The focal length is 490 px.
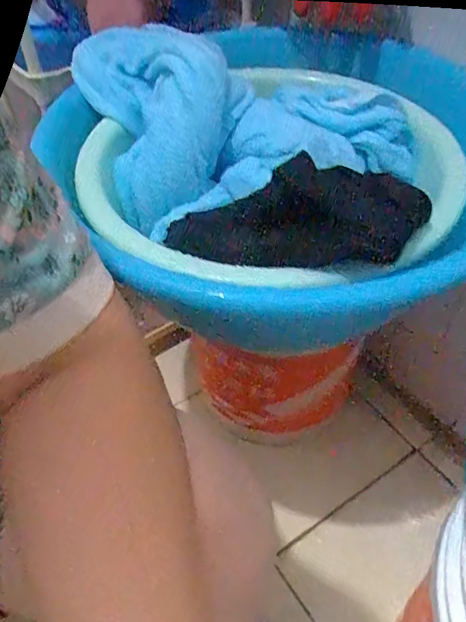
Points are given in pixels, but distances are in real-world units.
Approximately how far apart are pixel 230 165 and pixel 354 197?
0.456 feet

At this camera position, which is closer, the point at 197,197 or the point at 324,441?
the point at 197,197

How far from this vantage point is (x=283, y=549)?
2.348ft

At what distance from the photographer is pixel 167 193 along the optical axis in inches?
21.03

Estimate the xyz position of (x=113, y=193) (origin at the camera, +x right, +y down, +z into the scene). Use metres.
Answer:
(-0.135, -0.133, 0.561)

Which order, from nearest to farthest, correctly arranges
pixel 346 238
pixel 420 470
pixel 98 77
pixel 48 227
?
pixel 48 227 → pixel 346 238 → pixel 98 77 → pixel 420 470

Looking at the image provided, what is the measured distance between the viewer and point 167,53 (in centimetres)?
47.5

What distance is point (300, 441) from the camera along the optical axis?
0.79m

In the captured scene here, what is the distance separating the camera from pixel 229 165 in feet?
1.61

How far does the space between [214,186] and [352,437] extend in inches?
18.44

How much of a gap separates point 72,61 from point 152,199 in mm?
165

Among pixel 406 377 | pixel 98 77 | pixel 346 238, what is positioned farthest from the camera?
pixel 406 377

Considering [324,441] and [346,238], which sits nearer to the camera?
[346,238]

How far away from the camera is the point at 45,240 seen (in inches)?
9.49

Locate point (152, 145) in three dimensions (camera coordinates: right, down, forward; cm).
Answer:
(-8.5, -17.4, 52.2)

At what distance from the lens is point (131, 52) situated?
49.5 cm

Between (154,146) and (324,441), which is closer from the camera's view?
(154,146)

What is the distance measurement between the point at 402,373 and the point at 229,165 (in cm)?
39.2

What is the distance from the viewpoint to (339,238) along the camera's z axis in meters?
0.47

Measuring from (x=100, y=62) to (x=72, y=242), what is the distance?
1.122ft

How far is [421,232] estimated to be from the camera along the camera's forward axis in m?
0.40

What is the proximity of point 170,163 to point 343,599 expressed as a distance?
0.60 meters

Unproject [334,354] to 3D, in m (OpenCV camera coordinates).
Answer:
(0.133, 0.057, 0.650)
